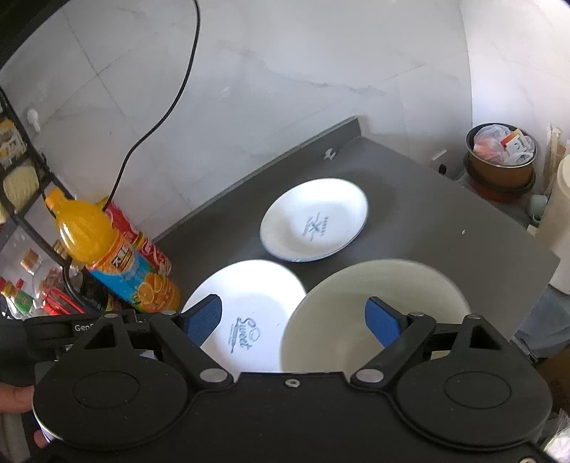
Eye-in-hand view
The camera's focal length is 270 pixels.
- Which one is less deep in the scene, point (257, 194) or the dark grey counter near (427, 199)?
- the dark grey counter near (427, 199)
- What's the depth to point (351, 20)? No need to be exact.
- 42 centimeters
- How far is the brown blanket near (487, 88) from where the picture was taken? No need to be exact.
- can't see any brown blanket
